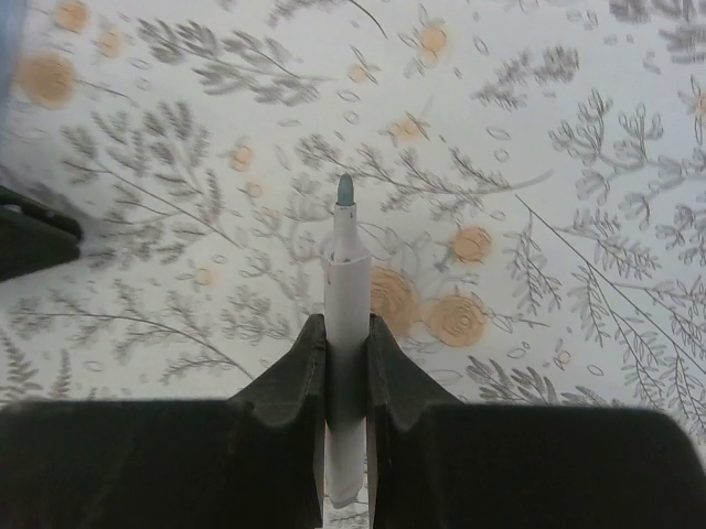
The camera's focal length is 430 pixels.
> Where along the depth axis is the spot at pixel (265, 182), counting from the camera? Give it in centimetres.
roughly 23cm
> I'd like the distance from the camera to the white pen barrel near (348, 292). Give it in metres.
roughly 0.11m
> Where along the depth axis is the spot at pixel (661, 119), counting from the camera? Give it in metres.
roughly 0.21m
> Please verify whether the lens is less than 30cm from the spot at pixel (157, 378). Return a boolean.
true
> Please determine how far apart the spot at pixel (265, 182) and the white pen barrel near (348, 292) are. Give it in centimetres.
roughly 14cm
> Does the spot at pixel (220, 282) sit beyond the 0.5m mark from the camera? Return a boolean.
false
